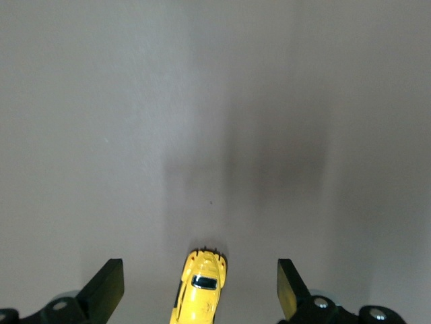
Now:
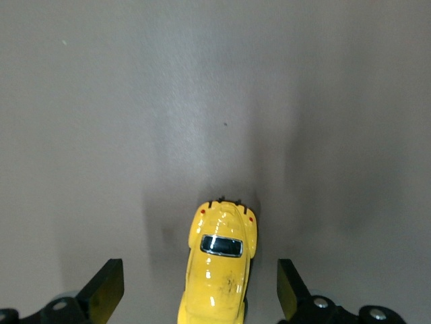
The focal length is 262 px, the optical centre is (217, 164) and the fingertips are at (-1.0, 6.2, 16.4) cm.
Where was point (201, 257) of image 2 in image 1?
[190, 289]
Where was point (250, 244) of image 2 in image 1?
[221, 281]
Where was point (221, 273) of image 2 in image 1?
[203, 300]
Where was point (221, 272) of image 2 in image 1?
[203, 299]
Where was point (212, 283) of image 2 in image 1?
[197, 305]
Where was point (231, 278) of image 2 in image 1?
[209, 302]
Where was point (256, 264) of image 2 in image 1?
[224, 293]
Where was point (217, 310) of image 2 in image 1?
[198, 321]
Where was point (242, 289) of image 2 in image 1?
[214, 309]
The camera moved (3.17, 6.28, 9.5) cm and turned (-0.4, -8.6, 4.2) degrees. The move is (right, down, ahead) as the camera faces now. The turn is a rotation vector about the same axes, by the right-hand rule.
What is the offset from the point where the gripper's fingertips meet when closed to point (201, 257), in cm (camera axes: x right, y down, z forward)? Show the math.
Same point in image 1: (190, 289)
Lens distortion: small
With the camera's turn undone = (190, 289) rotated by (0.4, 8.6, -4.2) degrees = (239, 287)
Parallax in x = 239 - 201 = 38 px
Pixels from centre = 239 - 217 = 22 px
Depth = (focal length × move right - pixels from centre × move ahead) / parallax = (262 × 3.17 - 22 × 9.5) / 38 = (830.54 - 209) / 38 = 621.54 / 38 = 16.4 cm
Right of the camera = (x - centre x) × depth / focal length = (201 - 217) × 16.4 / 262 = -1.0 cm
Down from the camera = (y - centre y) × depth / focal length = (257 - 164) × 16.4 / 262 = 5.8 cm
Offset = (right, down, depth) - fingertips = (-1.0, 5.8, 16.4) - (-1.0, 6.2, 16.4) = (0.0, -0.4, 0.0) cm
Between the fingers? yes
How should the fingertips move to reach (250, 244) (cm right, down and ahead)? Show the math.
Same point in image 1: (221, 281)
Lens distortion: small
With the camera's turn undone = (221, 281) rotated by (0.4, 8.6, -4.2) degrees = (269, 279)
Parallax in y = 279 - 244 = 35 px
Pixels from centre = 279 - 164 = 115 px
Depth = (focal length × move down - pixels from centre × move ahead) / parallax = (262 × 6.28 - 115 × 9.5) / 35 = (1645.36 - 1092.5) / 35 = 552.86 / 35 = 15.8 cm
Right of the camera = (x - centre x) × depth / focal length = (250 - 217) × 15.8 / 262 = 2.0 cm
Down from the camera = (y - centre y) × depth / focal length = (244 - 164) × 15.8 / 262 = 4.8 cm
Offset = (right, down, depth) - fingertips = (2.0, 4.8, 15.8) - (-1.0, 6.2, 16.4) = (3.0, -1.4, -0.6) cm
Between the fingers? maybe
